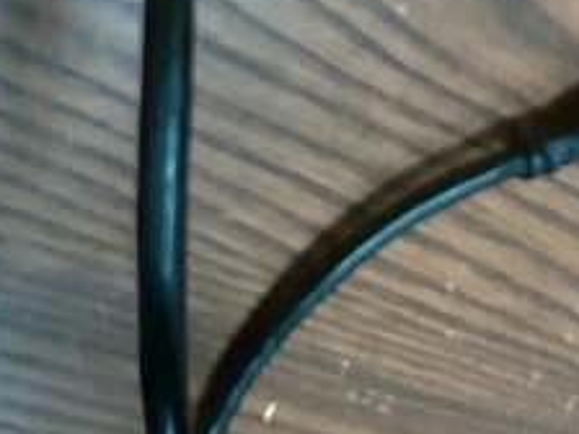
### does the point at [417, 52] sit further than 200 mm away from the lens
no

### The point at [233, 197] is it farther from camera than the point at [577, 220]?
no

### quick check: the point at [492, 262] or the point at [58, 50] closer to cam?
the point at [58, 50]

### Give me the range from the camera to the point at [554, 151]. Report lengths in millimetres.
136 mm

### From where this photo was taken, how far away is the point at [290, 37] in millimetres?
115 mm

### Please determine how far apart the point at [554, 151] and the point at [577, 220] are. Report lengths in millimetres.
21 mm

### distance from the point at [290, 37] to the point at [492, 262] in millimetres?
55 mm

